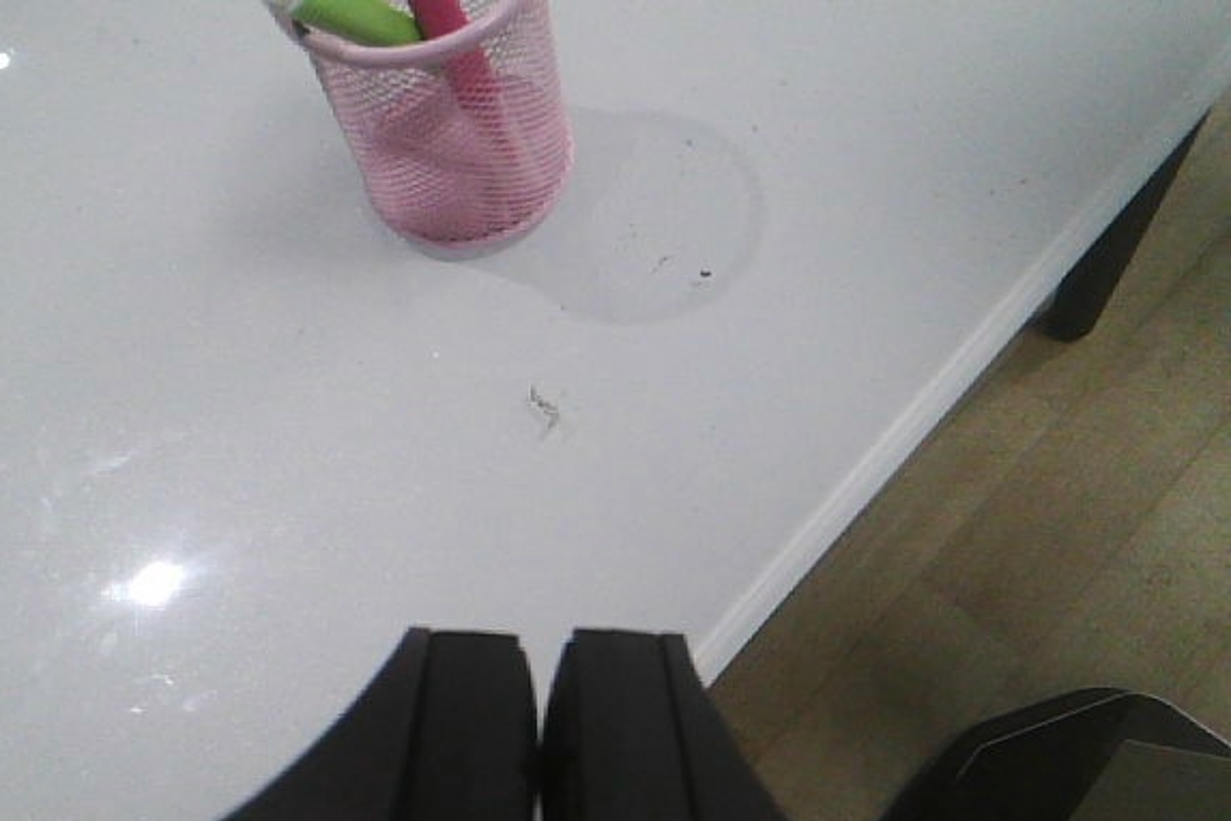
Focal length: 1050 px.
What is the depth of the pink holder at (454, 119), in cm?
36.1
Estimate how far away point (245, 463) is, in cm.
36.5
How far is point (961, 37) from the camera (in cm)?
39.5
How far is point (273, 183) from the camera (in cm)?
41.2
